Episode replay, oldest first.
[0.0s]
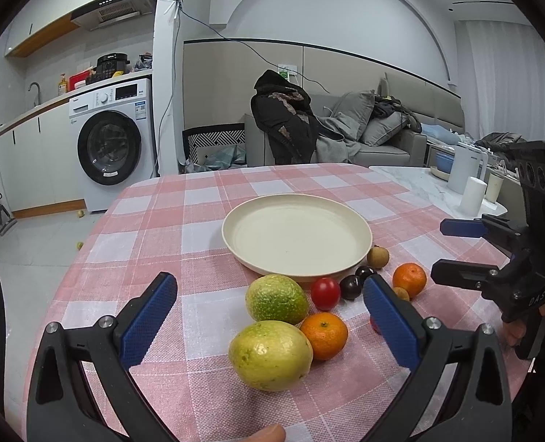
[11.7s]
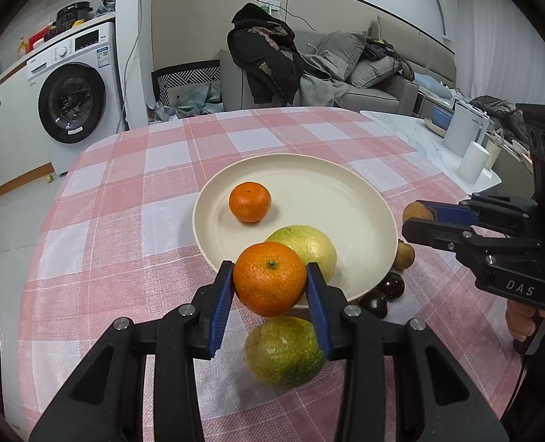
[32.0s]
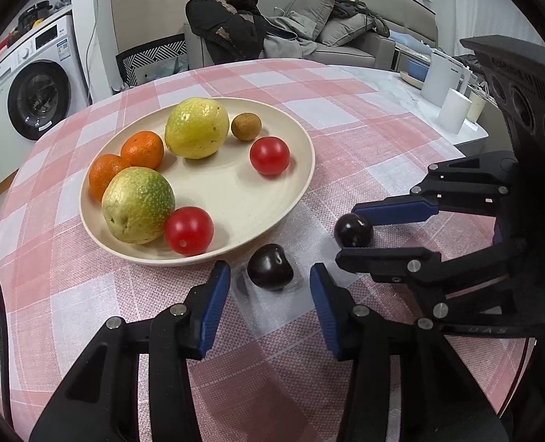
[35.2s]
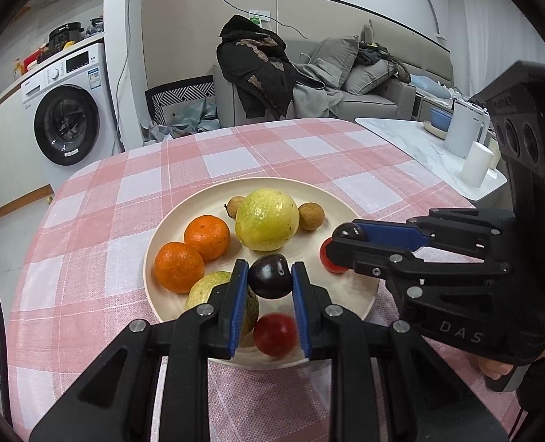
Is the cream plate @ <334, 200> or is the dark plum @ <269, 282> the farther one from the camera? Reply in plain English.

Between the cream plate @ <334, 200> and the dark plum @ <269, 282>, the greater distance from the camera belongs to the cream plate.

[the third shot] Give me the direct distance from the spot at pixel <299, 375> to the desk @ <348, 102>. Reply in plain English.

The distance from the spot at pixel <299, 375> to the desk @ <348, 102> is 38.7 cm.

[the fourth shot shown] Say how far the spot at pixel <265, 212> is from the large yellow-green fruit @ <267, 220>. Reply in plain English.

The spot at pixel <265, 212> and the large yellow-green fruit @ <267, 220> are 0.7 cm apart.

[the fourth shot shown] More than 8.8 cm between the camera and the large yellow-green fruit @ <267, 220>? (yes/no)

Yes.

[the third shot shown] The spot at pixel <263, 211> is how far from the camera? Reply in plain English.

The depth at the spot at pixel <263, 211> is 17.3 cm.

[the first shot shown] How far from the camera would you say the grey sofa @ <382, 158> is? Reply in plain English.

The depth at the grey sofa @ <382, 158> is 153.8 cm.

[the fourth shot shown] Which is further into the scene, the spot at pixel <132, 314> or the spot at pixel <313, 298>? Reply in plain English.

From the camera's viewpoint, the farther of the spot at pixel <132, 314> and the spot at pixel <313, 298> is the spot at pixel <132, 314>.

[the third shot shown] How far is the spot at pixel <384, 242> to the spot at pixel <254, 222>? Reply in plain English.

The Euclidean distance from the spot at pixel <384, 242> to the spot at pixel <254, 222> measures 10.5 cm.

